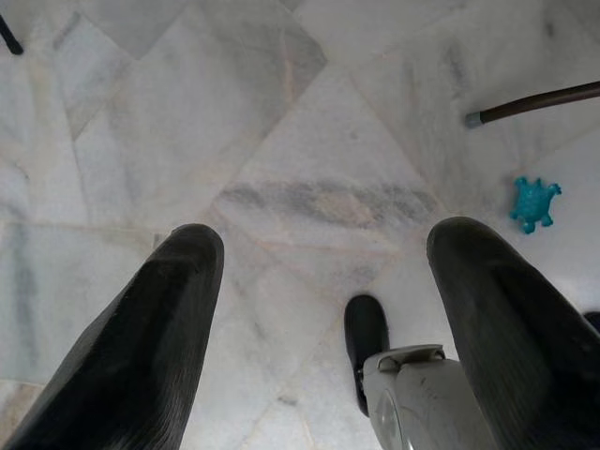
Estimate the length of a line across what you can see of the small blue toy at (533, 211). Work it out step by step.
Actual span ~ 8.8 cm
Edges: (531, 232), (539, 178)
Span in pixels = sqrt((539 - 531)**2 + (232 - 178)**2) = 55 px
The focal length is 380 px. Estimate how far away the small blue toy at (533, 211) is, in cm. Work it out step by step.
Distance from the camera = focal length * actual span / span in pixels = 380 * 8.8 / 55 = 60.8 cm
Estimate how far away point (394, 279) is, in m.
0.641
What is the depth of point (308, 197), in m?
0.680
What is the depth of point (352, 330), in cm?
61.9
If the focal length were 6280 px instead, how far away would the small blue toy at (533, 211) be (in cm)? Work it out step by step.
Distance from the camera = focal length * actual span / span in pixels = 6280 * 8.8 / 55 = 1004.8 cm
